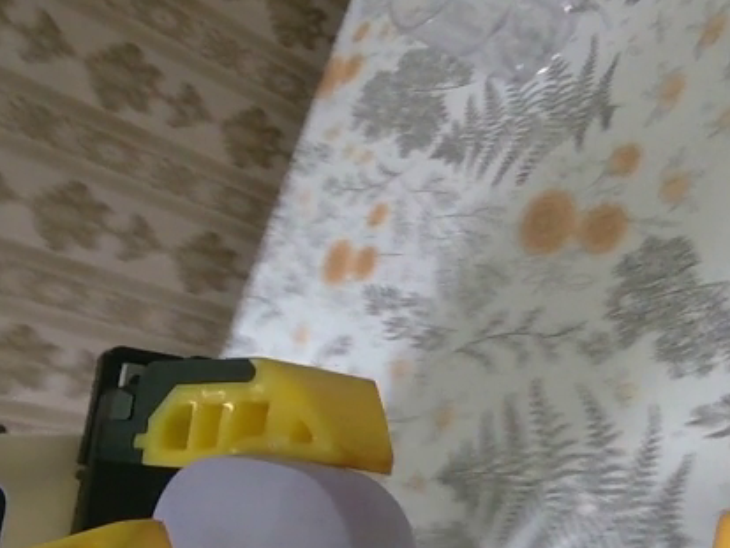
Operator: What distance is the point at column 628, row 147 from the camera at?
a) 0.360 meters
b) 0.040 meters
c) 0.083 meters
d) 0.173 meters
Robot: a)
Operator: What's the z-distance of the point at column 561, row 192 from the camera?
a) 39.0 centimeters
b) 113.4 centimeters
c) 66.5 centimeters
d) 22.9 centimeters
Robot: a)
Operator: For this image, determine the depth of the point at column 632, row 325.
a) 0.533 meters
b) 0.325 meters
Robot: b)
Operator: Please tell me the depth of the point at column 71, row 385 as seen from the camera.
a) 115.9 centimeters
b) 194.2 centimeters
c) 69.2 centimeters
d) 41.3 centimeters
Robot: c)
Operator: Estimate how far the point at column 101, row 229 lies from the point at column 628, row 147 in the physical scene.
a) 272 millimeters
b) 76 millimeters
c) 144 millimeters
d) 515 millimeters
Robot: d)
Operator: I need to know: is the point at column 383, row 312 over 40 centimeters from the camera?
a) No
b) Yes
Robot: b)
